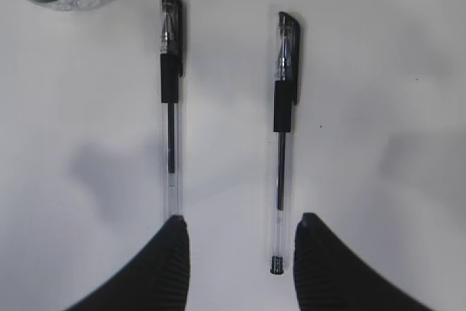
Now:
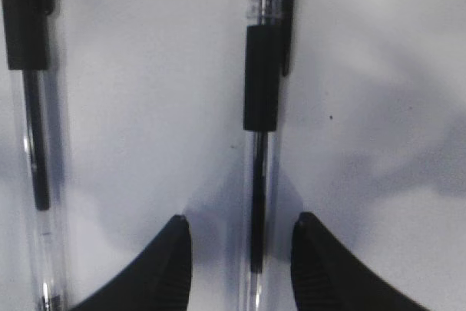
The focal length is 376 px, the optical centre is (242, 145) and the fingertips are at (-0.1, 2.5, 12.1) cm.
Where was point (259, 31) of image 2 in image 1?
[281, 84]
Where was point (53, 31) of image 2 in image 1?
[181, 85]
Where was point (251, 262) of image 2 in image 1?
[277, 203]
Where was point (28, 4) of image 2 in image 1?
[172, 72]
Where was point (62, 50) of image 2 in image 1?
[185, 93]
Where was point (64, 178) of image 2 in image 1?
[182, 158]
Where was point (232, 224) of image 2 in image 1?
[268, 183]
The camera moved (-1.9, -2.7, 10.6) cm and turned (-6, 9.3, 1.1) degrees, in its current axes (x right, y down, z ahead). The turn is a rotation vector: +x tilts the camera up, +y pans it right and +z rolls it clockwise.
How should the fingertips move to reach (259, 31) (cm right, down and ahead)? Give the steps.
In image 1: (281, 84)
Lens distortion: small
Corrected for the turn = (281, 84) rotated by (6, -9.3, -1.1) degrees = (218, 43)
Shift in x = 218 - 259 = -41 px
Pixels from centre = 218 - 242 = -24 px
Depth = (focal length * move right - pixels from centre * move ahead) / shift = (376 * (-1.9) - (-24) * 10.6) / (-41) = (-714.4 - (-254.4)) / (-41) = -460 / (-41) = 11.2 cm
Right of the camera = (x - centre x) * depth / focal length = (259 - 242) * 11.2 / 376 = 0.5 cm
Down from the camera = (y - centre y) * depth / focal length = (31 - 145) * 11.2 / 376 = -3.4 cm
Offset = (right, down, depth) - fingertips = (0.5, -3.4, 11.2) - (-0.1, 2.5, 12.1) = (0.6, -5.9, -0.9) cm
If I closed now, would that point be between the fingertips? no
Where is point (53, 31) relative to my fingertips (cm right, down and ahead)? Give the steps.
In image 1: (181, 85)
Lens distortion: small
Corrected for the turn = (181, 85) rotated by (6, -9.3, -1.1) degrees = (112, 42)
Shift in x = 112 - 53 = 59 px
Pixels from centre = 112 - 242 = -130 px
Depth = (focal length * move right - pixels from centre * move ahead) / shift = (376 * (-1.9) - (-130) * 10.6) / 59 = (-714.4 - (-1378)) / 59 = 663.6 / 59 = 11.2 cm
Right of the camera = (x - centre x) * depth / focal length = (53 - 242) * 11.2 / 376 = -5.6 cm
Down from the camera = (y - centre y) * depth / focal length = (31 - 145) * 11.2 / 376 = -3.4 cm
Offset = (right, down, depth) - fingertips = (-5.6, -3.4, 11.2) - (-0.1, 2.5, 12.1) = (-5.5, -5.9, -0.9) cm
If I closed now, would that point be between the fingertips? no
